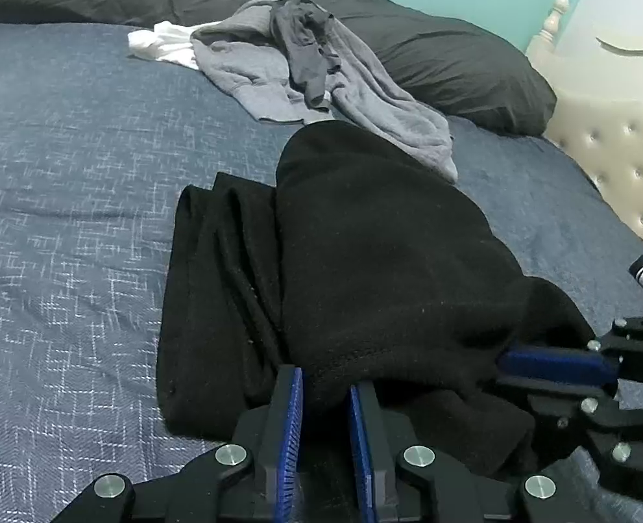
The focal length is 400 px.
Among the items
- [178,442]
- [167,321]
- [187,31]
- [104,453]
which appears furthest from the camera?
[187,31]

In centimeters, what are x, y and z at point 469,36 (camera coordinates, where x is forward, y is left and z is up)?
(92.7, -40.7, 62.2)

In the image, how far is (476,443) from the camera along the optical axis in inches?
4.94

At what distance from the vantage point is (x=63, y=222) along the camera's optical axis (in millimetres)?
220

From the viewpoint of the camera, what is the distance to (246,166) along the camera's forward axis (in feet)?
1.19

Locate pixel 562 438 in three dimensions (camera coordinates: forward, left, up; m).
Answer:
(0.132, -0.100, -0.072)

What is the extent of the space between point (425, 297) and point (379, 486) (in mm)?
95

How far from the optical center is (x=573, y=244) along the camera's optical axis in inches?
23.87

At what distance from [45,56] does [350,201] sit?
532mm

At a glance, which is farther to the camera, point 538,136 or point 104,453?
point 538,136

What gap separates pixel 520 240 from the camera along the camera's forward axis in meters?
0.51

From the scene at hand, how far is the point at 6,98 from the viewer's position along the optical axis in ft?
1.00

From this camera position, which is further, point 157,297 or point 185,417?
point 157,297

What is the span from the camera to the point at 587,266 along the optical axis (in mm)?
555

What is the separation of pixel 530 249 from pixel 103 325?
0.51 m

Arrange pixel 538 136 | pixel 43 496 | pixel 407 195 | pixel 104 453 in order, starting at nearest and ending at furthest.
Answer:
pixel 43 496
pixel 104 453
pixel 407 195
pixel 538 136

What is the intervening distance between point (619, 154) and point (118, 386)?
1.28 metres

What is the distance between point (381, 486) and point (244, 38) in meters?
0.70

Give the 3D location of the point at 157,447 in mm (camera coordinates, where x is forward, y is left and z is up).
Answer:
(148, 70, -79)

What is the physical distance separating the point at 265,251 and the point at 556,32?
1511 millimetres

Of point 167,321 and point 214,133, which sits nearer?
point 167,321

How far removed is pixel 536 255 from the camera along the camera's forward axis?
19.36 inches

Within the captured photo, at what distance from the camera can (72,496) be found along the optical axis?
113 millimetres
